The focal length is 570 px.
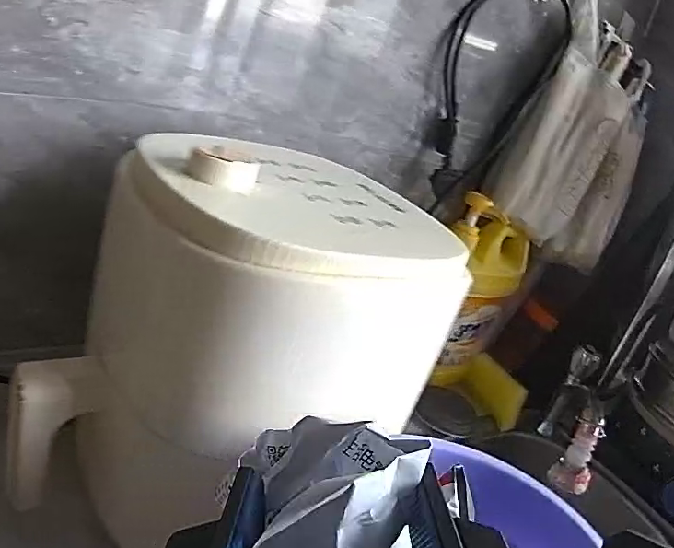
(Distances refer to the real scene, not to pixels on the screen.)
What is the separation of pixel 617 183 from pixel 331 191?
482mm

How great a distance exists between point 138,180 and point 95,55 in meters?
0.131

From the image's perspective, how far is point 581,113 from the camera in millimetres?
586

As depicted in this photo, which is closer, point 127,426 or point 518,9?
point 127,426

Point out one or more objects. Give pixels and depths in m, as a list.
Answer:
- crumpled grey plastic bag (343, 522): 0.097 m
- purple basin (551, 541): 0.279 m

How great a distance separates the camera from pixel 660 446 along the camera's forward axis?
60.5 cm

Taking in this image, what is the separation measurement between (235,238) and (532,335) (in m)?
0.617

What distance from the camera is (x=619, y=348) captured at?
705 millimetres

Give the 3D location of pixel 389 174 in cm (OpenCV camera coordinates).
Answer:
(5.3, -10.1, 56.7)

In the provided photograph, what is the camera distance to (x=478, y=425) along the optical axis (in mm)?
644

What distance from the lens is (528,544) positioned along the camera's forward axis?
289mm

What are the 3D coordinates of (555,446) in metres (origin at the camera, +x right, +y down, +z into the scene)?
(0.278, 0.211, 0.654)

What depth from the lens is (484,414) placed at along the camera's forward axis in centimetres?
66.3

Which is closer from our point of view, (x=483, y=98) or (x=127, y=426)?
(x=127, y=426)

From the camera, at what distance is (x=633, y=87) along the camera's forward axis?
23.59 inches

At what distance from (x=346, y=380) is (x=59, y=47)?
0.285 metres

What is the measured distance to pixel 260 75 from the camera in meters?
0.430

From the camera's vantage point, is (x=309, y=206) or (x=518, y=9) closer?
(x=309, y=206)
